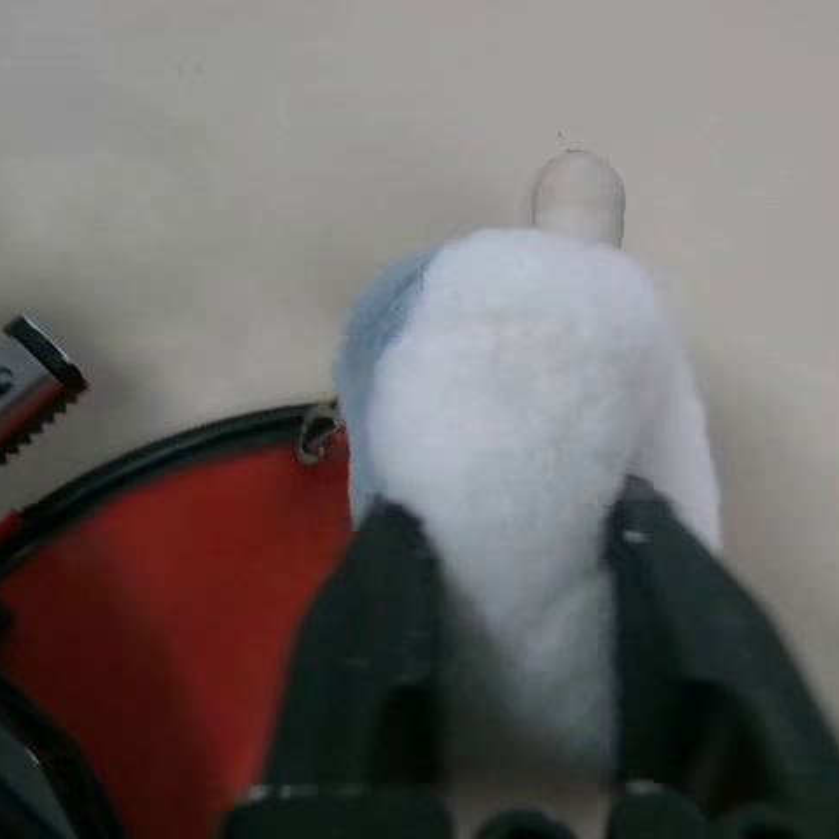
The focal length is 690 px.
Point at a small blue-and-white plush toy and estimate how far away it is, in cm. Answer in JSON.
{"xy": [513, 371], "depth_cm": 7.6}
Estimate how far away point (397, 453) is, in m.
0.079
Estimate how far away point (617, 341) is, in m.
0.080
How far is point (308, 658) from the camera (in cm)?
6.4
